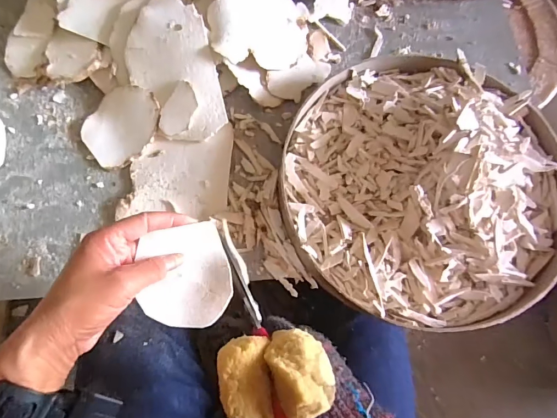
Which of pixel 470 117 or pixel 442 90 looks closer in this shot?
pixel 470 117

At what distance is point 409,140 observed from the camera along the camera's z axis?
0.404 meters

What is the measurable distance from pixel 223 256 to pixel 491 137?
292 millimetres

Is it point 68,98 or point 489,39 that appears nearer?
point 68,98

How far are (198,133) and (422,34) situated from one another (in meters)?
0.328

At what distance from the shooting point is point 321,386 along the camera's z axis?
0.258 metres

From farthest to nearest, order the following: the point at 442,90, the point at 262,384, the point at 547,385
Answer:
the point at 547,385 → the point at 442,90 → the point at 262,384

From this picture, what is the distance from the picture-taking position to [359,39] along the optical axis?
1.650 feet

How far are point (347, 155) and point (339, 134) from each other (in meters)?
0.037

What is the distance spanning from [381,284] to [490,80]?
26.9cm

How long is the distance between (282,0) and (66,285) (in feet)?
1.316

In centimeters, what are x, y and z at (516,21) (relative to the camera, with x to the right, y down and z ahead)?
(33.4, -26.3, 53.6)

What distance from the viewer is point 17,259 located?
396 mm

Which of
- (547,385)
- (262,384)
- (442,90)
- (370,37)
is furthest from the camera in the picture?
(547,385)

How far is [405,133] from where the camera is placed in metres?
0.407

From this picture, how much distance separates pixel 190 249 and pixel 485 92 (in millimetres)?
362

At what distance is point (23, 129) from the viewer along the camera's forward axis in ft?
1.446

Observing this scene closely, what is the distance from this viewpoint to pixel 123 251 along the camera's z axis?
0.304 meters

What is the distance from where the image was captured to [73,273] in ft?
0.882

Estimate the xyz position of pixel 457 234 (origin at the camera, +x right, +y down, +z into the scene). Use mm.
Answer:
(179, 25, 384)

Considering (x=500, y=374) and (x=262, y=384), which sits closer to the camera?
(x=262, y=384)

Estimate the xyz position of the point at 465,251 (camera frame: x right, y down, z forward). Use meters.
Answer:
(0.189, 0.043, 0.390)

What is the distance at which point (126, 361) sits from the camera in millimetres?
438
